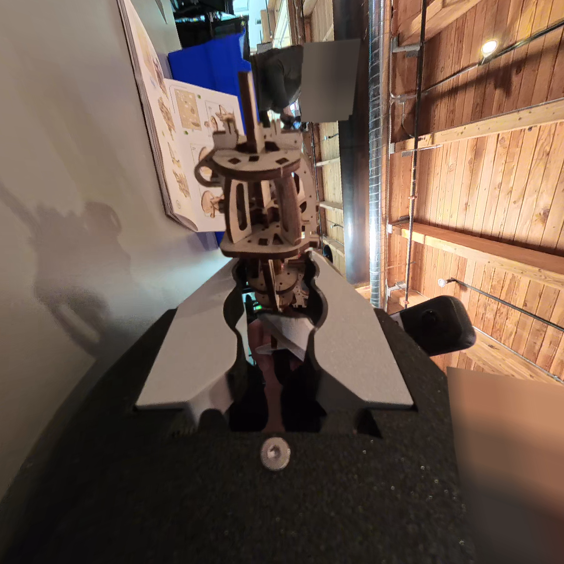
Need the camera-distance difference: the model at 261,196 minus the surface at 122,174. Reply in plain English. Something like -3 cm.
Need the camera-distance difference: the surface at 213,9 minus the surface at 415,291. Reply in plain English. Something like -185 cm.
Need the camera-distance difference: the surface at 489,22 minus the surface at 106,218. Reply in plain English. Something like 240 cm.
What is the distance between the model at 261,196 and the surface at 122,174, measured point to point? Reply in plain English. The distance is about 8 cm.
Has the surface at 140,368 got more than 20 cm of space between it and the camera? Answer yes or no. No.
